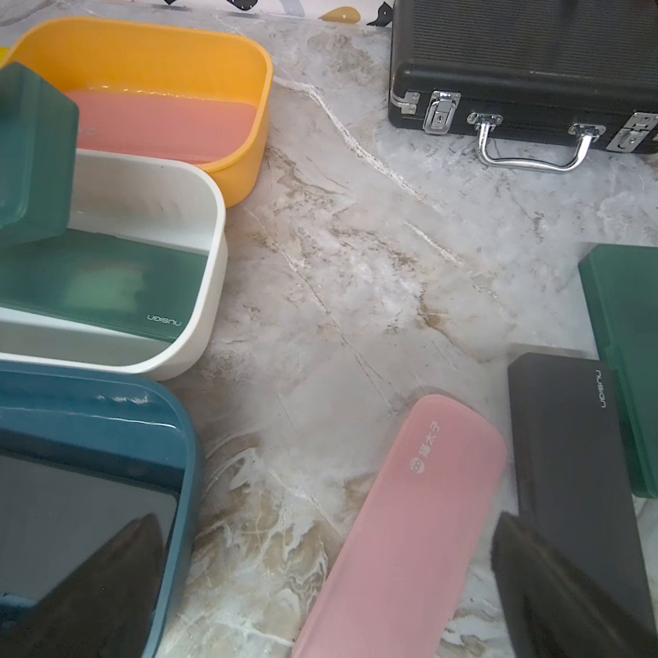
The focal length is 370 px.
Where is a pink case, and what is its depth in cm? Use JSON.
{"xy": [386, 606], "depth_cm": 23.5}
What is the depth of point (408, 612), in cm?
23.4
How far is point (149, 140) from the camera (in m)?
0.360
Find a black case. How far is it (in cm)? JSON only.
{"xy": [554, 64], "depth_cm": 35.7}
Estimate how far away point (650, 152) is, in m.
0.393
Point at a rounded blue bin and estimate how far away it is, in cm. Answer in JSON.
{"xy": [115, 419], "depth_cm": 27.9}
